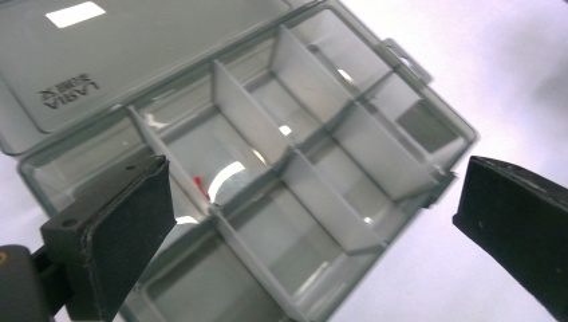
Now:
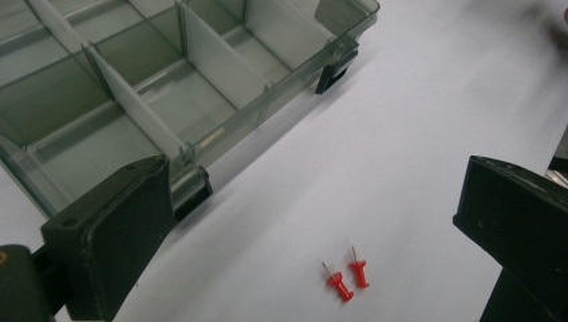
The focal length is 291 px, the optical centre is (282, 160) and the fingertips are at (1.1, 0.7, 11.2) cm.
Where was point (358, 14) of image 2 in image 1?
[448, 132]
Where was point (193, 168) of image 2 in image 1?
out of view
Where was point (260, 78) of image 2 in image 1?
[371, 233]
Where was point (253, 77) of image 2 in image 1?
[362, 229]
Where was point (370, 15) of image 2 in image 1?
[469, 145]
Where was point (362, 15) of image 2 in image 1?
[452, 135]
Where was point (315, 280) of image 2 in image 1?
out of view
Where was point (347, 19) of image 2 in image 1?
[435, 134]
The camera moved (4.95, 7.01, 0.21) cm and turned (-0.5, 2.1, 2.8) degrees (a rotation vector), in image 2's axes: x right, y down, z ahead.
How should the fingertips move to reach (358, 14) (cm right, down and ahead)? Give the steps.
Same point in image 1: (448, 132)
Lens distortion: small
With the camera's turn undone = (448, 132) rotated by (0.5, -2.1, -2.8) degrees = (433, 122)
Parallax in y = 122 - 14 = 108 px
Pixels from centre = 122 - 160 = -38 px
Depth = (focal length × move down - pixels from centre × move ahead) / parallax = (291 × 7.01 - (-38) × 0.21) / 108 = (2039.91 - (-7.98)) / 108 = 2047.89 / 108 = 19.0 cm
Right of the camera = (x - centre x) × depth / focal length = (358 - 282) × 19.0 / 291 = 5.0 cm
Down from the camera = (y - centre y) × depth / focal length = (14 - 160) × 19.0 / 291 = -9.5 cm
Offset = (right, down, depth) - fingertips = (5.0, -9.5, 19.0) - (1.1, 0.7, 11.2) = (3.9, -10.2, 7.8) cm
Is that point where the fingertips would close? no
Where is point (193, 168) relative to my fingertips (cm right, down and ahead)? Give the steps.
Same point in image 1: out of view, so can't triangulate
Estimated depth ≈ 12.0 cm
Right of the camera = (x - centre x) × depth / focal length = (193 - 282) × 12.0 / 291 = -3.7 cm
Down from the camera = (y - centre y) × depth / focal length = (168 - 160) × 12.0 / 291 = 0.3 cm
Offset = (right, down, depth) - fingertips = (-3.7, 0.3, 12.0) - (1.1, 0.7, 11.2) = (-4.8, -0.4, 0.8) cm
Is that point where the fingertips would close? maybe
